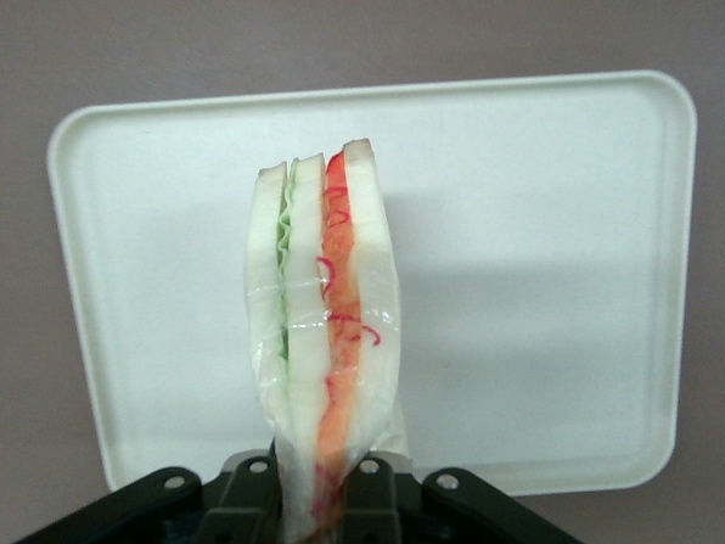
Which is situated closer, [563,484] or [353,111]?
[353,111]

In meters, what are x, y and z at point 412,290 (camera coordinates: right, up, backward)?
(0.032, -0.012, -0.298)

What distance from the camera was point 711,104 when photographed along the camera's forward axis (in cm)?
28.0

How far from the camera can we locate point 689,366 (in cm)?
30.9

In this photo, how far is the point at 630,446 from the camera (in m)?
0.318

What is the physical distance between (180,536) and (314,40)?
0.844 feet

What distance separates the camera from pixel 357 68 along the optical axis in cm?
27.7

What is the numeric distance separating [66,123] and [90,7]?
67 mm

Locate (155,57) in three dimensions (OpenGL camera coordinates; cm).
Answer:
(-12.1, 12.4, -27.5)

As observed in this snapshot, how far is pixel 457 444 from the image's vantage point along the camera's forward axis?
0.317 metres

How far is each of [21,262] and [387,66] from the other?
256 mm

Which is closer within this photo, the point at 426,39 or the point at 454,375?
the point at 426,39

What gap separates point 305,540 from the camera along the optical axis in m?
0.117

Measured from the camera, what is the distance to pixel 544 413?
313 mm

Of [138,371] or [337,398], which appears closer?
[337,398]

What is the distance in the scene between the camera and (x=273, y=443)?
0.428 feet

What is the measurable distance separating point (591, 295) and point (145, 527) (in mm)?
281
